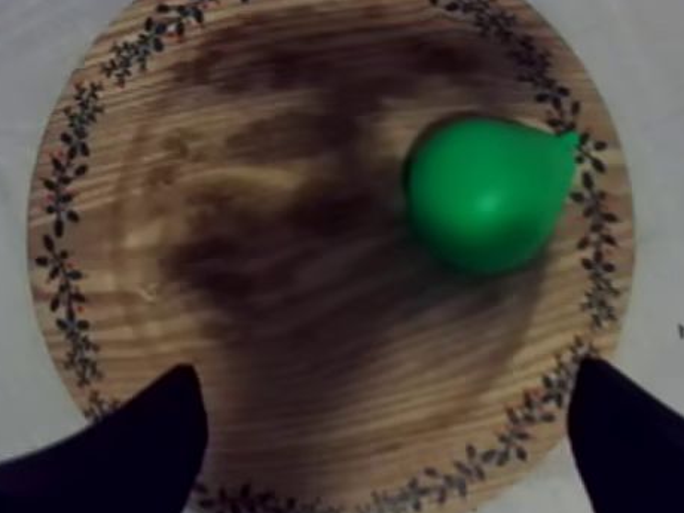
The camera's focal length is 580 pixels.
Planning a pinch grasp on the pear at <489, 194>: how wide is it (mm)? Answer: My estimate is 66 millimeters.
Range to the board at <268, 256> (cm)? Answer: The board at <268, 256> sits about 26.5 centimeters away.
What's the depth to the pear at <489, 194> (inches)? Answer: The pear at <489, 194> sits about 8.7 inches away.
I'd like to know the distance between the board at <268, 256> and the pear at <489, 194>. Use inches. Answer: roughly 4.3 inches
